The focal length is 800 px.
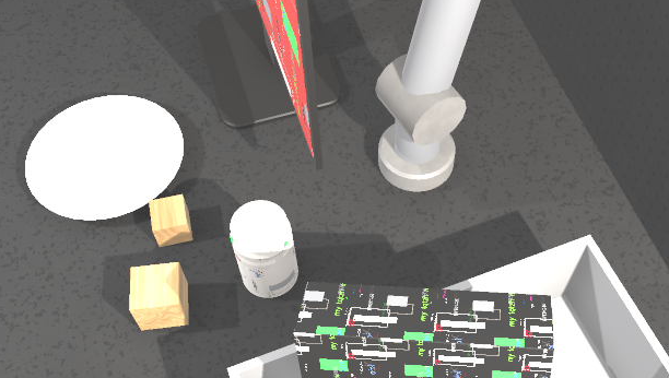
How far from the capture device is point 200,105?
1.12m

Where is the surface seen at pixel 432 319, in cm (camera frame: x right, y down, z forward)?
(8.2, 10.9, 66.3)

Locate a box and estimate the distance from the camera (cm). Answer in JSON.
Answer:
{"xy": [426, 367], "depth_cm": 66.6}

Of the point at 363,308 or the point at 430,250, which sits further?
the point at 430,250

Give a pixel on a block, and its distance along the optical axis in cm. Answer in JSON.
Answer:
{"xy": [171, 221], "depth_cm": 96.6}

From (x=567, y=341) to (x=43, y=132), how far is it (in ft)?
2.34

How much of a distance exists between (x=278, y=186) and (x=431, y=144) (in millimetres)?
206

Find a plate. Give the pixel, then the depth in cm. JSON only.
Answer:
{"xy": [104, 157], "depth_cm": 106.7}

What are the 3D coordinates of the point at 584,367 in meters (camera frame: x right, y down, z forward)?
(0.279, 0.199, 0.873)

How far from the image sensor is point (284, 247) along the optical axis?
86.8cm

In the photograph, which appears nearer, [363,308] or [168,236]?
[363,308]

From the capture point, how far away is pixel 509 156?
3.430 ft

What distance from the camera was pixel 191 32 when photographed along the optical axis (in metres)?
1.20

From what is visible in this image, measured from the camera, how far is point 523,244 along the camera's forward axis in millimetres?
969

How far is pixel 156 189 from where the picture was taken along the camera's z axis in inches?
40.00

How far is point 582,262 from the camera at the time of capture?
2.802 ft

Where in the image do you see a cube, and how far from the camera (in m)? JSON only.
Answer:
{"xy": [159, 296], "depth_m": 0.892}

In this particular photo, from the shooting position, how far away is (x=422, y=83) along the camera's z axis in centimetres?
89.0

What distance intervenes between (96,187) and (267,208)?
0.28m

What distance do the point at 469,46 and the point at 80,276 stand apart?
61.9 cm
